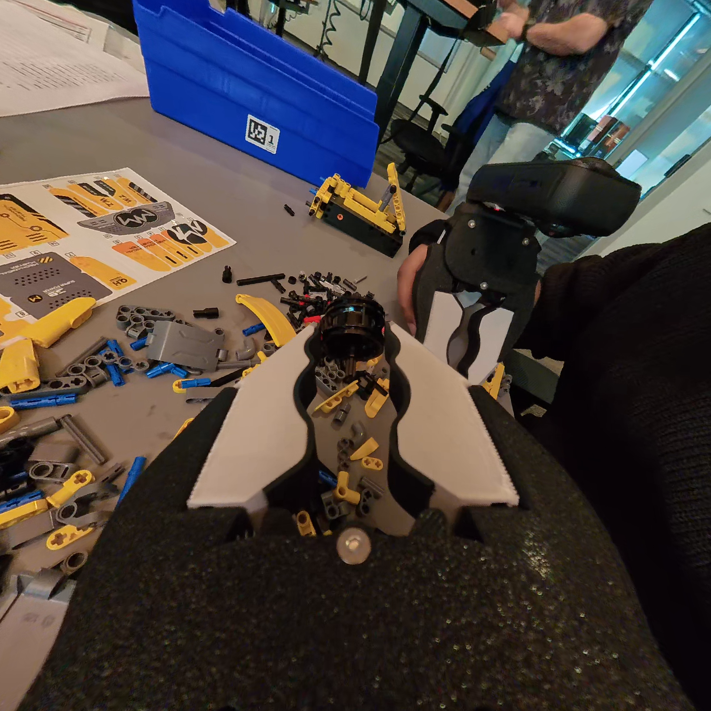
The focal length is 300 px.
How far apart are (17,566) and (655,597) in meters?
0.349

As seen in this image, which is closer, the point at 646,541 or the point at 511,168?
the point at 511,168

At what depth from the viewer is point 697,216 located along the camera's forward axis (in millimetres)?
2155

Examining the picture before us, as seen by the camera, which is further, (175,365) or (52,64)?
(52,64)

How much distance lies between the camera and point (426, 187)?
107.51 inches

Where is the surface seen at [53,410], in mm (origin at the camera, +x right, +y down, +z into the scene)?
(-153, 28, 151)

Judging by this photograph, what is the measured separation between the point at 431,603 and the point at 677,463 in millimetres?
255

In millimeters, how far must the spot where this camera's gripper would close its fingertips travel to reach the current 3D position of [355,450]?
96

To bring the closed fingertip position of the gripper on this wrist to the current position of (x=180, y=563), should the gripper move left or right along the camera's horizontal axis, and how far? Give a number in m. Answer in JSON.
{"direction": "left", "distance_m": 0.031}

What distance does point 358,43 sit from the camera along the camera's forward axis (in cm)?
408.1

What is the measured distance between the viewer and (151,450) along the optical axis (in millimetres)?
158

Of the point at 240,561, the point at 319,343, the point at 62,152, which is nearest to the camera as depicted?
the point at 240,561

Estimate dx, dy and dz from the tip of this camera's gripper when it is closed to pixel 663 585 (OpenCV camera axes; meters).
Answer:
(0.200, 0.164, 0.041)

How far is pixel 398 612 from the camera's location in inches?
1.74

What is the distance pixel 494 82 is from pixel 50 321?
261.1cm

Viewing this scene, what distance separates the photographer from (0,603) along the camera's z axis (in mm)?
107

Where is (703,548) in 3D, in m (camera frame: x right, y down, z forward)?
(0.204, 0.113, 0.175)

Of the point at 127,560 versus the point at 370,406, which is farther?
the point at 370,406

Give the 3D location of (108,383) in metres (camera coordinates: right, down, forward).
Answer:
(-0.139, 0.016, 0.169)

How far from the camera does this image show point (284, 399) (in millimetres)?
89

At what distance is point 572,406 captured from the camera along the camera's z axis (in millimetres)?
318

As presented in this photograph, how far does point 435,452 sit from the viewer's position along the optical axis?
7.3cm

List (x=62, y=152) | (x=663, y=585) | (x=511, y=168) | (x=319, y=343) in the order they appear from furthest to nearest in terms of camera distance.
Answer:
(x=62, y=152) → (x=663, y=585) → (x=511, y=168) → (x=319, y=343)

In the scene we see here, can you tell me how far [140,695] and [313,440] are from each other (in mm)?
48

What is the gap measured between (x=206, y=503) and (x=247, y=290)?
221 millimetres

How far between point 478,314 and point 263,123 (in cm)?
36.5

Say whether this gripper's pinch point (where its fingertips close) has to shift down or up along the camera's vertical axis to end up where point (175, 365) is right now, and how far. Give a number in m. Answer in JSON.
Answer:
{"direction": "down", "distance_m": 0.020}
